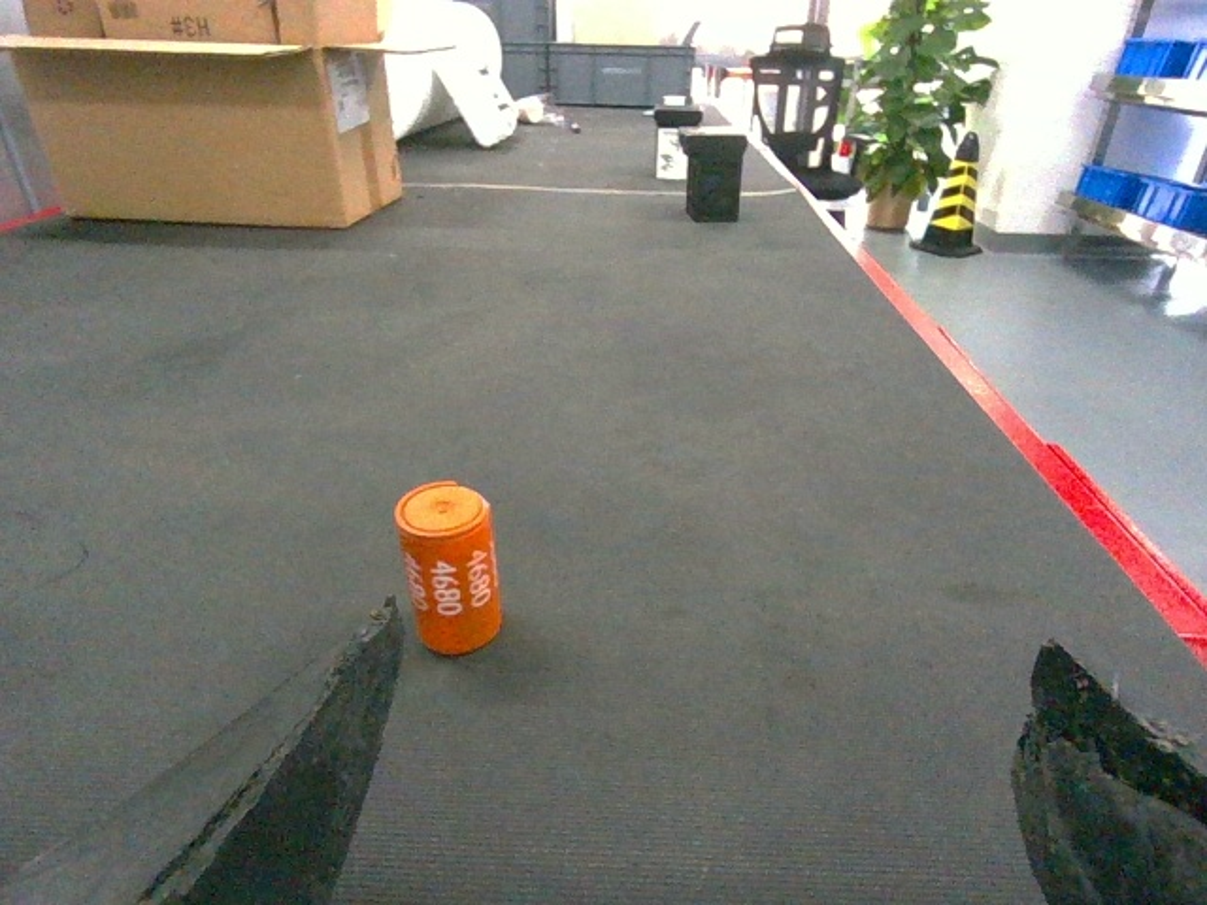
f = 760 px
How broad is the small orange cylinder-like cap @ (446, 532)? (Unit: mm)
About 43mm.
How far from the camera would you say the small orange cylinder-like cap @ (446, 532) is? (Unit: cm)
It's about 35.6cm away.
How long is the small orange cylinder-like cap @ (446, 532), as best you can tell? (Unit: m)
Around 0.089m, longest side.
